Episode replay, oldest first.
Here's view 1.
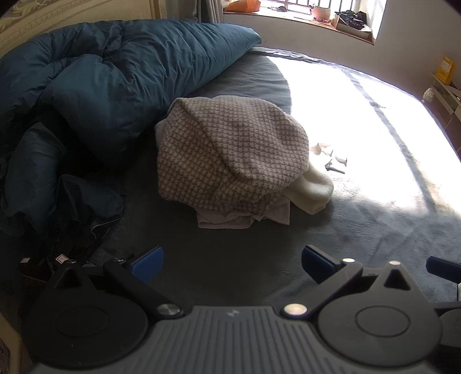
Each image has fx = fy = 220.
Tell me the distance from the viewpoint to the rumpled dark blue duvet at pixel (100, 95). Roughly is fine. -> About 40 centimetres.
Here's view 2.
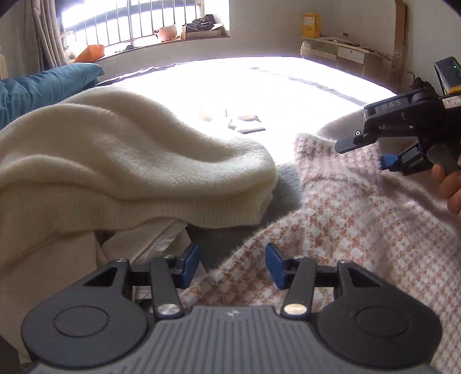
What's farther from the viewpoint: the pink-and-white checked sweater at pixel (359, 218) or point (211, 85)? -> Point (211, 85).
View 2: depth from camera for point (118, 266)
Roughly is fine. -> Maybe 9 centimetres.
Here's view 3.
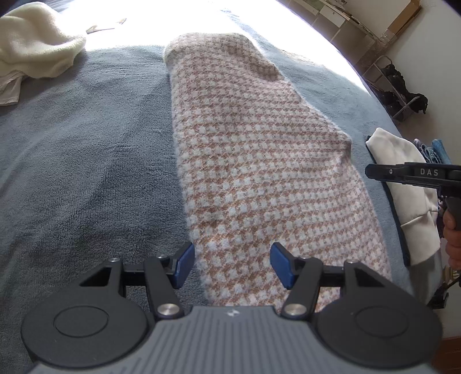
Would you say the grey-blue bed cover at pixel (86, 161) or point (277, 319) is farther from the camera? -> The grey-blue bed cover at pixel (86, 161) lies farther out.
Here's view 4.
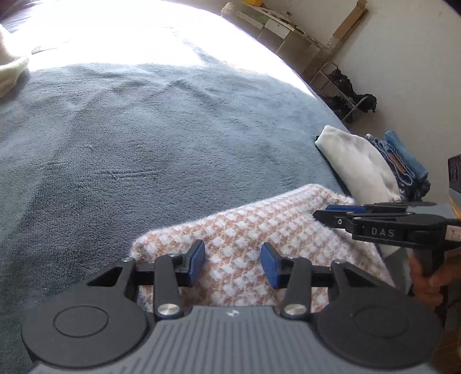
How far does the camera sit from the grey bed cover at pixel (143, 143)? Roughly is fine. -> Approximately 24 centimetres.
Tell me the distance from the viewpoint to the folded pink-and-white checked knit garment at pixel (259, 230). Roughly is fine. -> Around 17 centimetres.
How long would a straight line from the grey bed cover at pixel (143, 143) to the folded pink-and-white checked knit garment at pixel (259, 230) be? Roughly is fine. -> About 17 centimetres apart.
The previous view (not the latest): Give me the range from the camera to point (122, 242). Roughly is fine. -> It's roughly 18 centimetres from the lens.
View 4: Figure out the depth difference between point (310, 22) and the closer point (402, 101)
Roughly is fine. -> The gap is 33 centimetres.
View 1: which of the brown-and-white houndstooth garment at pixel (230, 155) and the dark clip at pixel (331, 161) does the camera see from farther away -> The dark clip.
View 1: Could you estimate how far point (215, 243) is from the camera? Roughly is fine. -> That's 49 centimetres.
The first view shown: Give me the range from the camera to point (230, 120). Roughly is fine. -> 49 centimetres, roughly.
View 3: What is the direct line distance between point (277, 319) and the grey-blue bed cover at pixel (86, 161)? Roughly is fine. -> ~23 centimetres
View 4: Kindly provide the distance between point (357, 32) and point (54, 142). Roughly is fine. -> 213 centimetres
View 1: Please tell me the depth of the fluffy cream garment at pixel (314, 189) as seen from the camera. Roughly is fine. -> 52 centimetres.
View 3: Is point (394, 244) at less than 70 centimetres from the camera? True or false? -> true
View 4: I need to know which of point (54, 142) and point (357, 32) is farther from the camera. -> Point (357, 32), I'd say.
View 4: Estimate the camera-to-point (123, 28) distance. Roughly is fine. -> 41 centimetres, roughly.
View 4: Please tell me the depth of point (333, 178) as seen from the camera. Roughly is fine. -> Close to 41 centimetres.
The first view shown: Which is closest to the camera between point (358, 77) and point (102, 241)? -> Going with point (102, 241).
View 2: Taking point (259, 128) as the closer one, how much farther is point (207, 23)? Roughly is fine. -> Around 114 centimetres, I think.
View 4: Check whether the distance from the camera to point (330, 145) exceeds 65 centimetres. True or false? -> false
